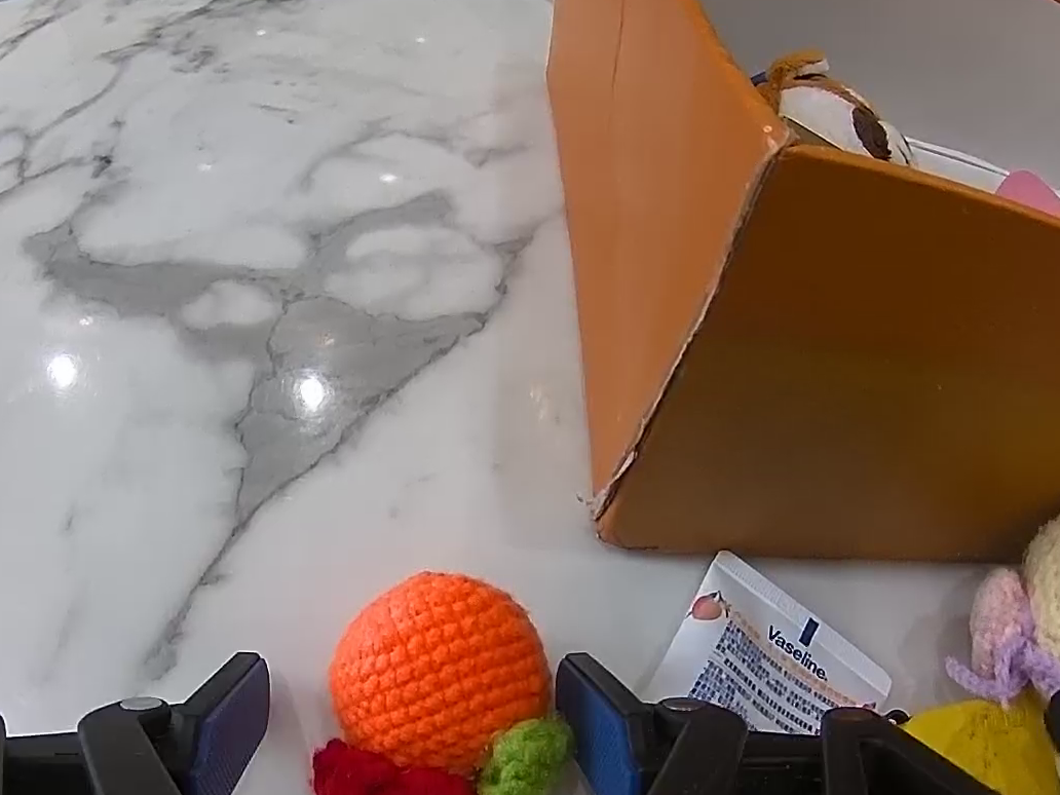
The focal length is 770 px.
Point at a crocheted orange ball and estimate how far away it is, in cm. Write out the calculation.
Location: (440, 664)
Endpoints: (353, 745), (520, 606)
Apparent size = sqrt((520 - 353)**2 + (745 - 606)**2) = 217 px
True size ~ 3.8 cm
Depth = focal length * true size / apparent size = 770 * 3.8 / 217 = 13.5 cm
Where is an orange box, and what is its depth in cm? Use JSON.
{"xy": [838, 357], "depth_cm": 11.1}
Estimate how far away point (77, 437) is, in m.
0.196
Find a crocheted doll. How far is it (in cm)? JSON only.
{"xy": [456, 743], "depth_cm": 12.5}
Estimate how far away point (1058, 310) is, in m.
0.091
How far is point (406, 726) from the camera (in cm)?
12.4
